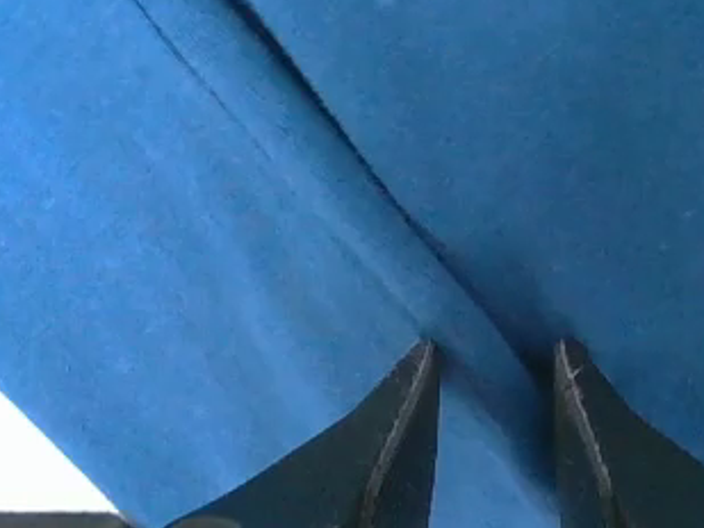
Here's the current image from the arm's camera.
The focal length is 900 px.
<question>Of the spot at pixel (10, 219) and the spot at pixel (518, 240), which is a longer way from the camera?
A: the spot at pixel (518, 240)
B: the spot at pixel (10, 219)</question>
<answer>B</answer>
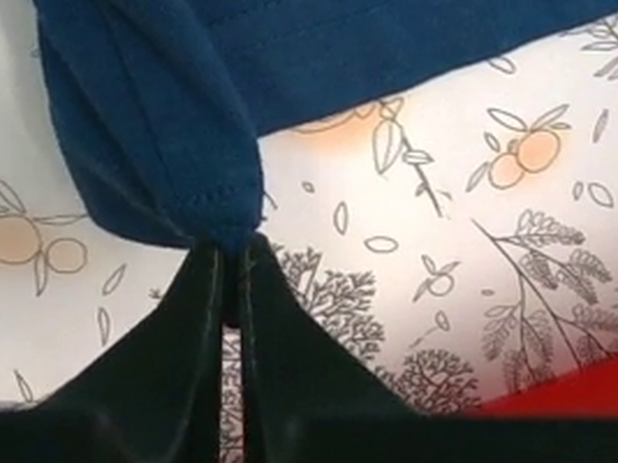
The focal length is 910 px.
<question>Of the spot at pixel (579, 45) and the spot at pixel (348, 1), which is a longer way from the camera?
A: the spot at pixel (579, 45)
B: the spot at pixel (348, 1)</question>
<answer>A</answer>
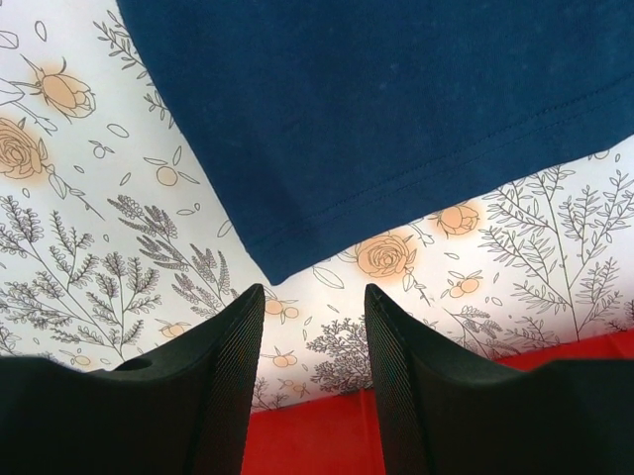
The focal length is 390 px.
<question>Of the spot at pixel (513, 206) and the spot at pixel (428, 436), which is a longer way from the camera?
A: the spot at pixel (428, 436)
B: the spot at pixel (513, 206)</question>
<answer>B</answer>
